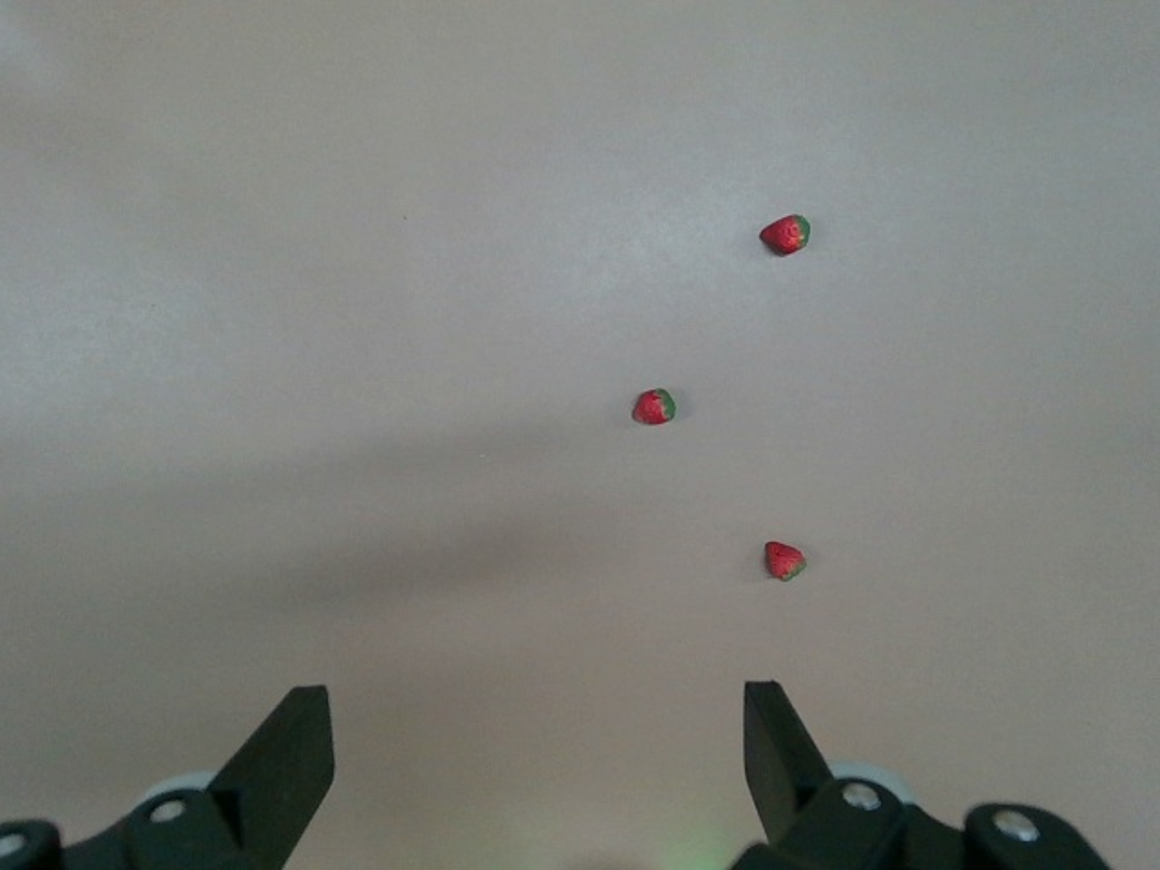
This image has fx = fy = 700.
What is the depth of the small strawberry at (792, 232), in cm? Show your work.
Actual size ≈ 3.8 cm
Edge pixels: (767, 245), (809, 224)
Size in pixels = √((809 − 767)² + (245 − 224)²) = 47 px
Depth = focal length × actual size ÷ size in pixels = 700 × 3.8 ÷ 47 = 56.6 cm
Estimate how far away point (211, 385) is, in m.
0.629
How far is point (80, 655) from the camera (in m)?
0.672
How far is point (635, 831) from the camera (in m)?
0.705
